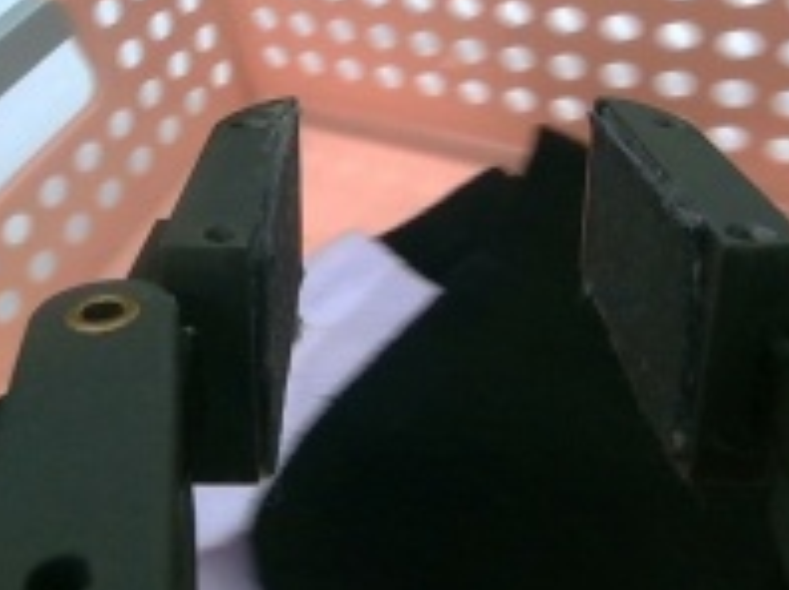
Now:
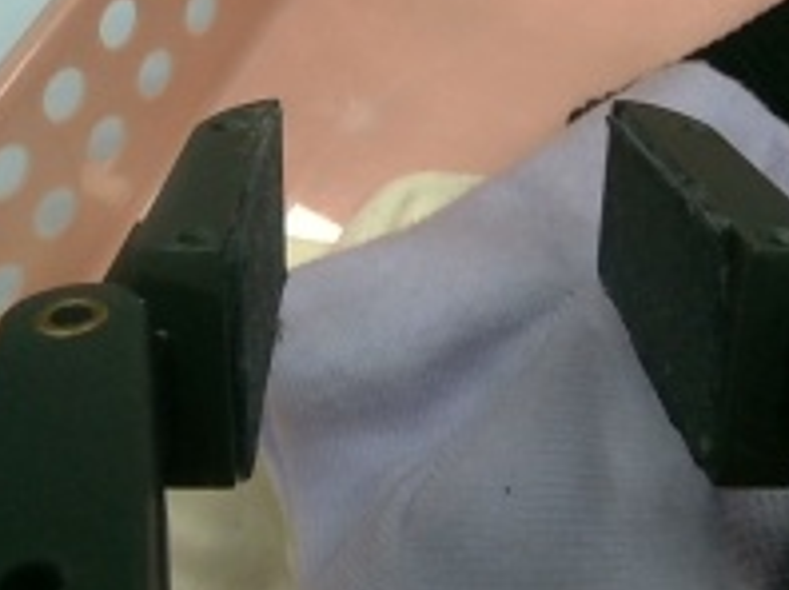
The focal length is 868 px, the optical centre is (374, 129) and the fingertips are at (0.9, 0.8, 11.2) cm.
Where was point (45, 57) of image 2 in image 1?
out of view
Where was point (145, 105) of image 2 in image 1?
[34, 286]
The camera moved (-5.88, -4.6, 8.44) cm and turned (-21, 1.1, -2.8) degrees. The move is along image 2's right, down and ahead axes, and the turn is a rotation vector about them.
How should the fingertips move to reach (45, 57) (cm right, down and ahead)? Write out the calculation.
Match in image 1: out of view, so can't triangulate
Estimated depth ≈ 13.1 cm
Right of the camera = (x - centre x) · depth / focal length = (45 - 374) · 13.1 / 868 = -5.0 cm
Down from the camera = (y - centre y) · depth / focal length = (57 - 129) · 13.1 / 868 = -1.1 cm
Offset = (right, down, depth) - fingertips = (-5.0, -1.1, 13.1) - (0.9, 0.8, 11.2) = (-5.9, -1.9, 1.9) cm
Would closing now pinch that exact spot? no
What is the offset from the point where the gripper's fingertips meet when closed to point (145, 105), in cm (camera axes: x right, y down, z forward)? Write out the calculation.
Match in image 1: (34, 286)
Lens distortion: small
Without the rotation = (34, 286) rotated by (21, -1.1, 2.8) degrees = (13, -53)
Shift in y = -53 - 105 = -158 px
Pixels from centre = -53 - 129 = -182 px
Depth = (focal length · move down - pixels from centre · move ahead) / shift = (868 · (-4.6) - (-182) · 8.44) / (-158) = (-3992.8 - (-1536.08)) / (-158) = -2456.72 / (-158) = 15.5 cm
Right of the camera = (x - centre x) · depth / focal length = (145 - 374) · 15.5 / 868 = -4.1 cm
Down from the camera = (y - centre y) · depth / focal length = (105 - 129) · 15.5 / 868 = -0.4 cm
Offset = (right, down, depth) - fingertips = (-4.1, -0.4, 15.5) - (0.9, 0.8, 11.2) = (-5.0, -1.2, 4.3) cm
Would closing now pinch that exact spot? no
